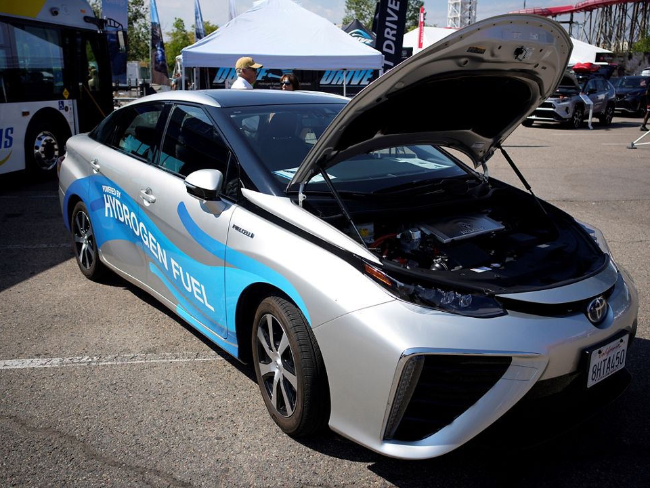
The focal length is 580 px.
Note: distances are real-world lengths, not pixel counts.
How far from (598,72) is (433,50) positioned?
105ft

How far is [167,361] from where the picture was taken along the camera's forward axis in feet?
12.0

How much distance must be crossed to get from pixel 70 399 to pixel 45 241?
3514 mm

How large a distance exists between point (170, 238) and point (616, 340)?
250 centimetres

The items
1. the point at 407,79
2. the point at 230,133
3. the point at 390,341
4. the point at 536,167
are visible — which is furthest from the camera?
the point at 536,167

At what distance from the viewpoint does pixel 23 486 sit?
8.24 ft

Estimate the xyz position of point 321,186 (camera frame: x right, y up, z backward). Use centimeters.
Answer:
(-2, 31, -314)

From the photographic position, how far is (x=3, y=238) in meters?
6.31

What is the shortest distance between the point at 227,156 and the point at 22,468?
184 cm

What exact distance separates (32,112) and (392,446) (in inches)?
367

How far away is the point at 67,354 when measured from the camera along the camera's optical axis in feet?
12.3

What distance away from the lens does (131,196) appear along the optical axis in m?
4.00

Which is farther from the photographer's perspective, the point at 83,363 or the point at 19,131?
the point at 19,131

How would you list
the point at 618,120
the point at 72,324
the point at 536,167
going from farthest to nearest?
the point at 618,120 → the point at 536,167 → the point at 72,324

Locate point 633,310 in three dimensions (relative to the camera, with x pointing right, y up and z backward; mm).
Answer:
(1496, -324, -2820)

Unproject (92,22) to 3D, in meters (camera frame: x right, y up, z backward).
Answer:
(-4.42, 4.21, -11.01)

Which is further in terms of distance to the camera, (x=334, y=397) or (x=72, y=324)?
(x=72, y=324)

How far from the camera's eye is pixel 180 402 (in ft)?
10.5

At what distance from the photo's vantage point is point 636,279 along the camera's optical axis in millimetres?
5107

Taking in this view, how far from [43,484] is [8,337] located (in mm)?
1782

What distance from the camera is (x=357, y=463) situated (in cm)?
270

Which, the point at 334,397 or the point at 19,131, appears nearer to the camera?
the point at 334,397

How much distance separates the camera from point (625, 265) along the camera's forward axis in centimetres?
553
